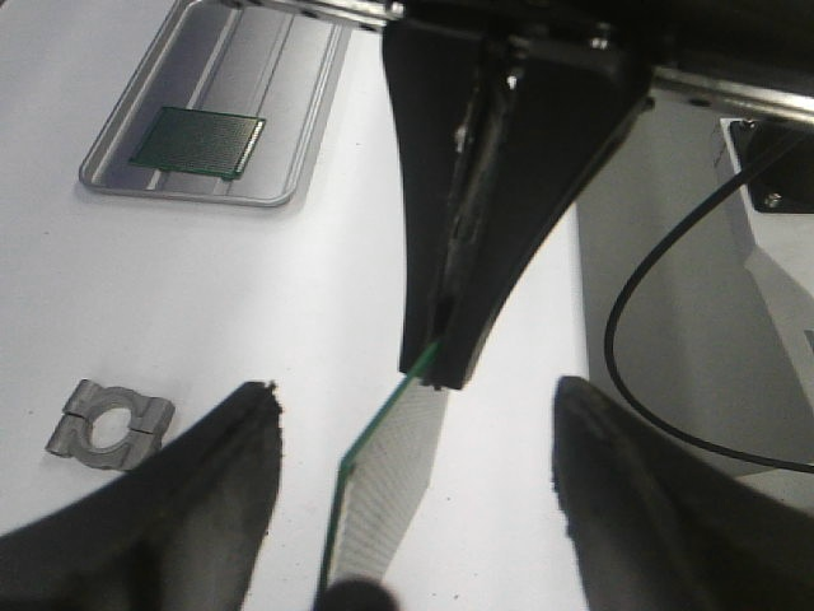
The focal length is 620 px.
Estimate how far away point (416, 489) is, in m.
0.163
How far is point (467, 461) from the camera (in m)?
0.310
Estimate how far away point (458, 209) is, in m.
0.125
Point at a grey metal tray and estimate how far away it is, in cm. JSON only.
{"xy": [252, 60], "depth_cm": 49.6}
